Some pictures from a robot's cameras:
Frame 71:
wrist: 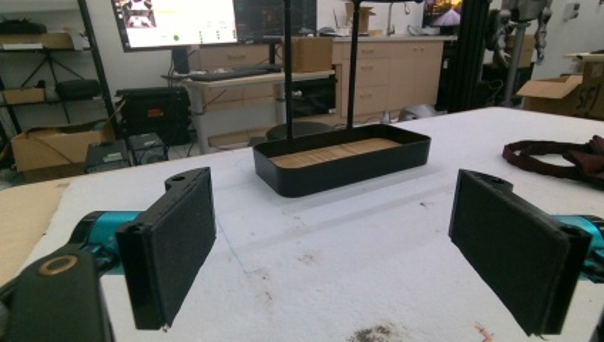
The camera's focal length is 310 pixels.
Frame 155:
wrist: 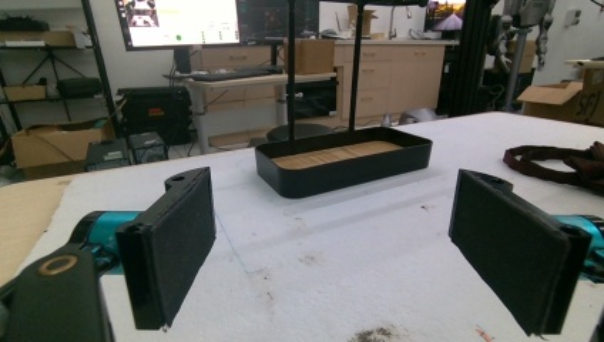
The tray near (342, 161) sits 12.1 in from the camera.
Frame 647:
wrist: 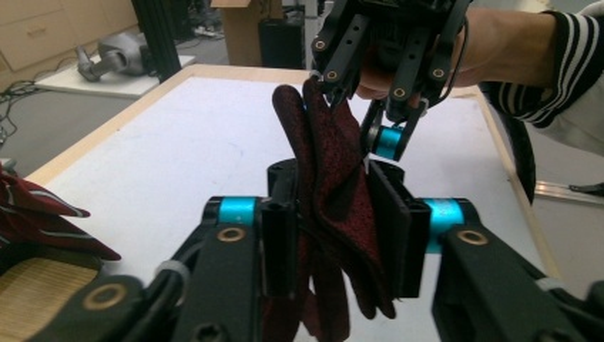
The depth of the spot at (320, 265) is 4.0 in.
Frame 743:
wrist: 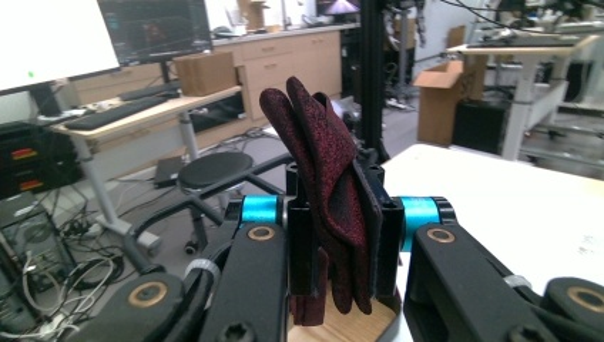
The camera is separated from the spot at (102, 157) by 59.6 in.
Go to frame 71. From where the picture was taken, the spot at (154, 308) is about 2.7 in away.
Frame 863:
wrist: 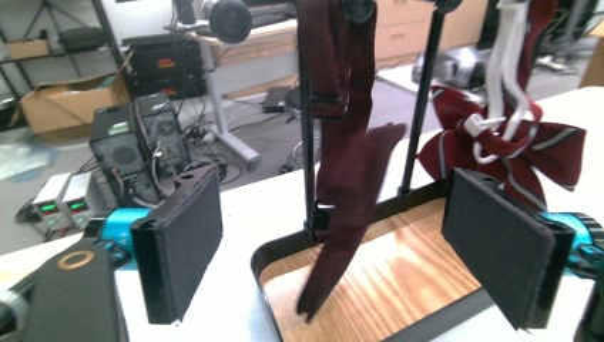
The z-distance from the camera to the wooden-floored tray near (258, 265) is 8.9 in.
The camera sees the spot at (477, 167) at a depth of 10.0 in.
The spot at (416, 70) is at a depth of 95.5 in.
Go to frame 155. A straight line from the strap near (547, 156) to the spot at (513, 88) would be 135.4 in long.
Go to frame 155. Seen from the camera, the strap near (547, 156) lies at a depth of 15.1 in.
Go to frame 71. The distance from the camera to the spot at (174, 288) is 3.0 in.
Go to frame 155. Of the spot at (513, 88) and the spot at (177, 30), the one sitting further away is the spot at (513, 88).
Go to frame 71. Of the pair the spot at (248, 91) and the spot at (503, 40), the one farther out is the spot at (503, 40).
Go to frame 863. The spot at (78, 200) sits 48.5 in from the camera.
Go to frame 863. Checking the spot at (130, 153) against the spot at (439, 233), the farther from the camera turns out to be the spot at (130, 153).
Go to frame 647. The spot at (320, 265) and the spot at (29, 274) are 10.8 in apart.
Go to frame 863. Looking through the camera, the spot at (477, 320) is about 7.9 in away.
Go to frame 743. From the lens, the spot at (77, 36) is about 50.5 in away.
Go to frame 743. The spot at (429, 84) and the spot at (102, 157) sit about 78.8 in from each other.
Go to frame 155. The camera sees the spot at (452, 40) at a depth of 132.4 in.
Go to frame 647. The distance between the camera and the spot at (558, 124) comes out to 10.6 in.
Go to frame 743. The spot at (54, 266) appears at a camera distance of 51.2 in.
